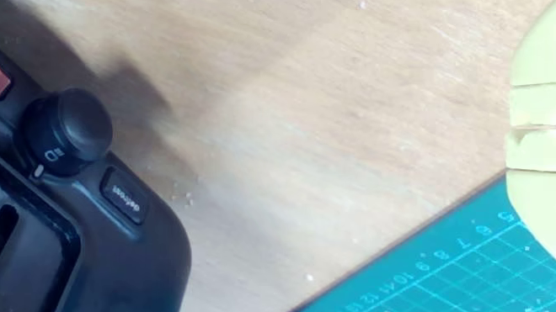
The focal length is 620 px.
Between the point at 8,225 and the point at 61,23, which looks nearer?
the point at 8,225

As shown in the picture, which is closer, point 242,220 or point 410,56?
point 410,56

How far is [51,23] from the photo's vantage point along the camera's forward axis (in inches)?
11.86

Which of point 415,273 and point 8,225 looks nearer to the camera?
point 8,225

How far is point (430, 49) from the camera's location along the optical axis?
0.29 metres

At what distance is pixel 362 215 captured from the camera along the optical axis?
0.36 m

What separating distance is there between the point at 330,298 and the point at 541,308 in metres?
0.12

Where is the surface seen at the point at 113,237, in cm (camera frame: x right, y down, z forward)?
(-7.7, 3.9, 28.8)

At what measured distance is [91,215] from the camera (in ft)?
0.92

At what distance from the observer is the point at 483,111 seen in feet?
1.01

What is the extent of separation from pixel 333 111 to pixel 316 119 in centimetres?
1.0

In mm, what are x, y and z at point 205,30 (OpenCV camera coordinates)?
(-34, -60, 294)

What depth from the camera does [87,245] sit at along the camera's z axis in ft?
0.89

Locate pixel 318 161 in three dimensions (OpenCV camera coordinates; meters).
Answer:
(0.021, 0.003, 0.342)

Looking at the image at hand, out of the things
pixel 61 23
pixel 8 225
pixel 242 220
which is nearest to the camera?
pixel 8 225

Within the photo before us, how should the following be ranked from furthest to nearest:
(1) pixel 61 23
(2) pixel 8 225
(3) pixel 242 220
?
(3) pixel 242 220 → (1) pixel 61 23 → (2) pixel 8 225

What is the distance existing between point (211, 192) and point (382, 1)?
0.506ft

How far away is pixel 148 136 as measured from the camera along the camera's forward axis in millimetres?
347

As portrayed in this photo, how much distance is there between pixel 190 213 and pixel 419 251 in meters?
0.13

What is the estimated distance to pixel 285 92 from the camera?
31.4cm

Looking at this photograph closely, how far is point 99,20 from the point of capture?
0.974ft

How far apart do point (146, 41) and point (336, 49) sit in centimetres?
9.2

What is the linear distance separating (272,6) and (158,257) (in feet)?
0.45
